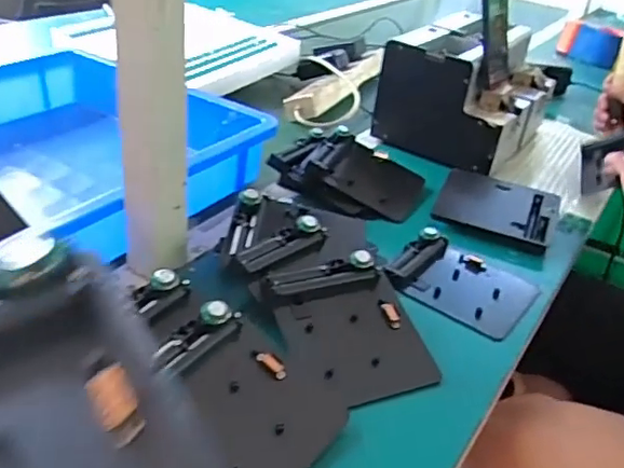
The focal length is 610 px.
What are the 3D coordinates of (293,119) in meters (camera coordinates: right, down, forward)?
(-0.029, -0.175, 0.936)

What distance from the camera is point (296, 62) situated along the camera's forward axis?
1.071 meters

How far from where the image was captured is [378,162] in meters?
0.794

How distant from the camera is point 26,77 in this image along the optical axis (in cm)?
83.1

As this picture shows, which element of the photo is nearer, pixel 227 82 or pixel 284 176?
pixel 284 176

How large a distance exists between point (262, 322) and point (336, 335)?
0.061m

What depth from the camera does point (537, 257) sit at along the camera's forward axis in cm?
69.4

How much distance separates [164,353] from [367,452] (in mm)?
154

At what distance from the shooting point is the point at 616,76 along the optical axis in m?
0.968

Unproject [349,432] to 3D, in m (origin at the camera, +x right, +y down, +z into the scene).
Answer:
(0.026, 0.139, 0.429)

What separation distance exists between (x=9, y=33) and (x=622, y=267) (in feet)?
4.093

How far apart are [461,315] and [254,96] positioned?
0.675 m

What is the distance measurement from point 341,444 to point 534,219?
0.411 meters

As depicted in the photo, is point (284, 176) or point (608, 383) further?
point (608, 383)

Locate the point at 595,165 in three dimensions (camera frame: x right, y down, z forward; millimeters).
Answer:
(382, -92, 829)

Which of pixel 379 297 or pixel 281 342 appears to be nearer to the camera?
pixel 281 342

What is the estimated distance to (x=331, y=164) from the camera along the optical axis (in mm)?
728

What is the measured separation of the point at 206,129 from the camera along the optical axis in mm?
750

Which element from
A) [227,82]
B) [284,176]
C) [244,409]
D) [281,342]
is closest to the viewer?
[244,409]

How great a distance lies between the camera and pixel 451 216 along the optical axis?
0.717 meters

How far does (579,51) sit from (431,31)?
71.5 cm

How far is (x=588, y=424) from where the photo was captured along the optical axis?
64.8 centimetres

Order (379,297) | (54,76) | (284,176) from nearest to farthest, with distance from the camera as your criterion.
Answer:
(379,297) < (284,176) < (54,76)
